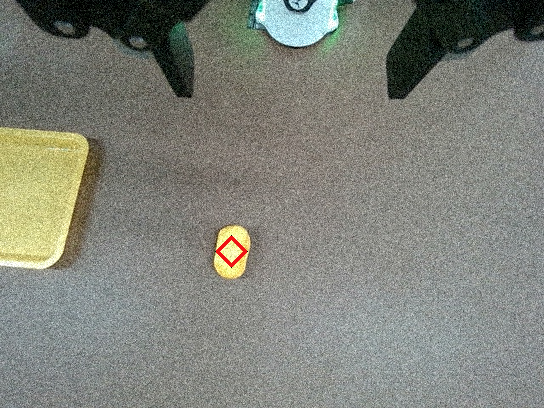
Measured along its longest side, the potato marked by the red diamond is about 3.7 inches.
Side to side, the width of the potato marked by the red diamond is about 2.4 inches.
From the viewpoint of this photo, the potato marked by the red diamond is 22.2 inches away.
